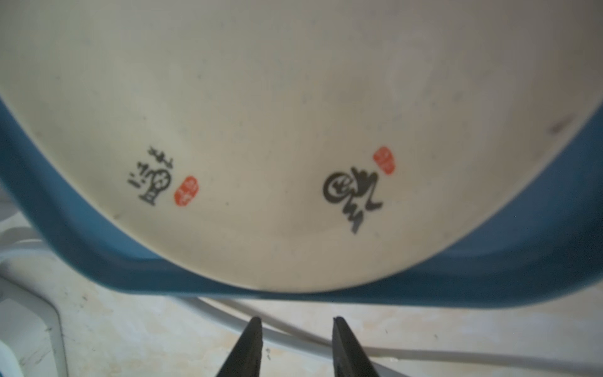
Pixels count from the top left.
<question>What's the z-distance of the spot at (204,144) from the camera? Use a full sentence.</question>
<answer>The range from the camera to the spot at (204,144) is 8.2 cm.</answer>
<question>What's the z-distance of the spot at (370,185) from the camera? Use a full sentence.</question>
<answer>The range from the camera to the spot at (370,185) is 7.4 cm.</answer>
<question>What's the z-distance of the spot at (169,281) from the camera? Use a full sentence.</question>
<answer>The range from the camera to the spot at (169,281) is 11.1 cm.</answer>
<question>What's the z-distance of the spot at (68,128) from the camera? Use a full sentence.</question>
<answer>The range from the camera to the spot at (68,128) is 7.9 cm.</answer>
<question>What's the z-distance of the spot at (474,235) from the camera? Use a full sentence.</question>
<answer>The range from the camera to the spot at (474,235) is 7.4 cm.</answer>
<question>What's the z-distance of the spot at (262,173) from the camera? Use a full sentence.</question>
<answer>The range from the camera to the spot at (262,173) is 8.2 cm.</answer>
